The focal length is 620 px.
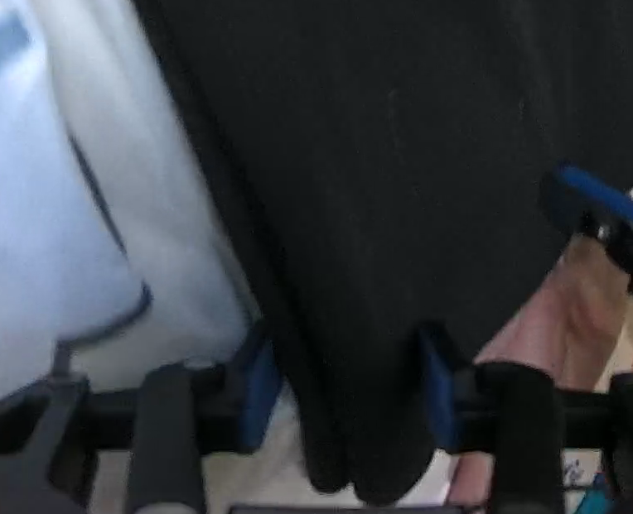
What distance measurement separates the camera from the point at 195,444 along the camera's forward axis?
0.080 metres

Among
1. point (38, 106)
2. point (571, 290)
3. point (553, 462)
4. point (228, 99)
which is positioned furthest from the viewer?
point (571, 290)

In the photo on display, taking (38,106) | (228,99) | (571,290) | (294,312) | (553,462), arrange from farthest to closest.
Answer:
(571,290) > (294,312) > (228,99) > (38,106) > (553,462)

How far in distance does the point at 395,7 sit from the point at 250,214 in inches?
2.64

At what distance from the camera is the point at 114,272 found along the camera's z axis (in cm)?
11.8

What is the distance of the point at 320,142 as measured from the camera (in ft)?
0.458

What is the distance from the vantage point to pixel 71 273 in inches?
4.38

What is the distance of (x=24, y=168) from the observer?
0.324ft

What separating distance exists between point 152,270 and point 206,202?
1.9cm

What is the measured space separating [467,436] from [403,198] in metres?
0.085

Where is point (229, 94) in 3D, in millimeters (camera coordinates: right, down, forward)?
(-18, -32, 120)

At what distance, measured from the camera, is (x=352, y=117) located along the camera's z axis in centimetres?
14.6

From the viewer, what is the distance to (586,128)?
0.821ft

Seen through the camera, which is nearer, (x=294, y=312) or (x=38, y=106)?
(x=38, y=106)

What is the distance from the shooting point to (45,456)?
0.072m

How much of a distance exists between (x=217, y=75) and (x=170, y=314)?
52 millimetres

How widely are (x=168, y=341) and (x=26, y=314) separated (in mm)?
35

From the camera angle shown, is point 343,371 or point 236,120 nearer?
point 236,120

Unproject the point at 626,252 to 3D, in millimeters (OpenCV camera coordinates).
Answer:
(128, 0, 232)

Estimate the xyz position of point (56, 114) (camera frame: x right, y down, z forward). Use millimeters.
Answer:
(-47, -25, 101)

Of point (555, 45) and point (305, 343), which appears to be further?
point (555, 45)

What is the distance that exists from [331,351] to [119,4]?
96mm

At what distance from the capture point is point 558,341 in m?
0.302
